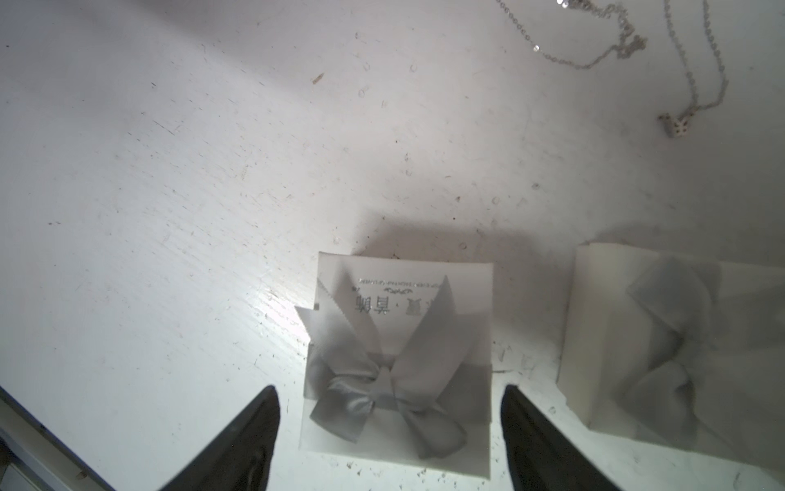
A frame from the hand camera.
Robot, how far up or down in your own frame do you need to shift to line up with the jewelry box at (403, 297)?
Go 1.9cm up.
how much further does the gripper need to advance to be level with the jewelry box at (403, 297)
Approximately 2.8cm.
